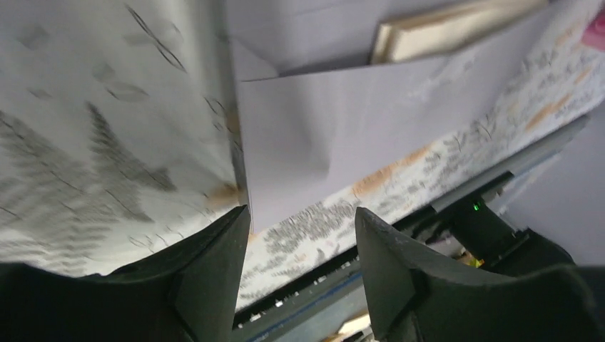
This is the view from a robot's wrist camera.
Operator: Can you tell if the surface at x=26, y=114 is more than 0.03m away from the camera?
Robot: Yes
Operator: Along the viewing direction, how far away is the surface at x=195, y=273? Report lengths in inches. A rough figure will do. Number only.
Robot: 3
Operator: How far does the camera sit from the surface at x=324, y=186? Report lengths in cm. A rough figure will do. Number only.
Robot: 19
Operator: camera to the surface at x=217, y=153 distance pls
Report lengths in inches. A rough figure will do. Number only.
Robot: 5
